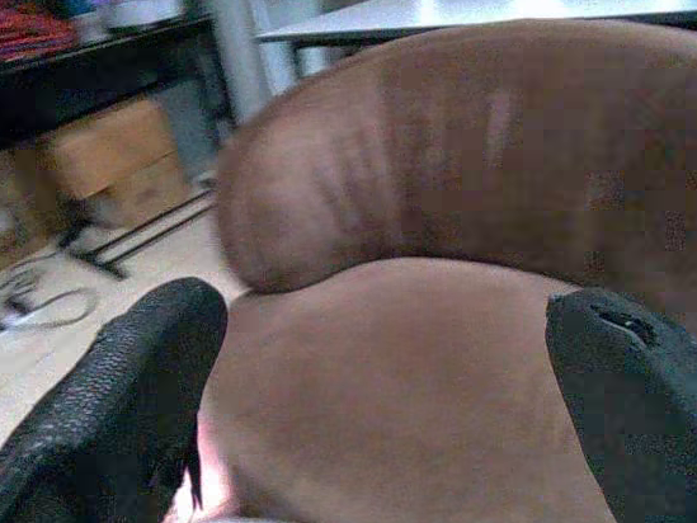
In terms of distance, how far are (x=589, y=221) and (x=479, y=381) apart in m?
0.303

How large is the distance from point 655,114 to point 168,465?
750 mm

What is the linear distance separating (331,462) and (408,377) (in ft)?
0.453

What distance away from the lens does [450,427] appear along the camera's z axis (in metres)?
0.558

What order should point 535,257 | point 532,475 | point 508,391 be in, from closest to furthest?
point 532,475 < point 508,391 < point 535,257

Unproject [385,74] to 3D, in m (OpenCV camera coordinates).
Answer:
(0.061, -0.312, 0.868)

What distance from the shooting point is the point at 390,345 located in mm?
681

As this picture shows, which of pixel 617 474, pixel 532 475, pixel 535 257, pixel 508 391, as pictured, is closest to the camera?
pixel 617 474

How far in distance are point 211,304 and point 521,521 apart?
479 millimetres

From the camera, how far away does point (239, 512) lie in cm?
60.7

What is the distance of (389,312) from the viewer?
0.754 metres

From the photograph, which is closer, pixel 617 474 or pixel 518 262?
pixel 617 474

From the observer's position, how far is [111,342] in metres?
0.071

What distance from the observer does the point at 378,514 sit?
19.72 inches

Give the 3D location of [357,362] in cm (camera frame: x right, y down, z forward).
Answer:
(1.1, 12.9, 66.2)

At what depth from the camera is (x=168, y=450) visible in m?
0.077

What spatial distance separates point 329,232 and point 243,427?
362 mm

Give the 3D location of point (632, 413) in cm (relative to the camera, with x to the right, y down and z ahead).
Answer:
(4.0, 2.2, 7.3)

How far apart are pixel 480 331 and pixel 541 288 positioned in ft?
0.506

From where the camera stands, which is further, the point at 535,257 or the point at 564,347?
the point at 535,257

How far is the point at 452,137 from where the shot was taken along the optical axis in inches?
32.64

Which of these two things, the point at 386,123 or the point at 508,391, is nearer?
the point at 508,391

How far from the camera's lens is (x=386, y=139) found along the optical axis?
2.824ft
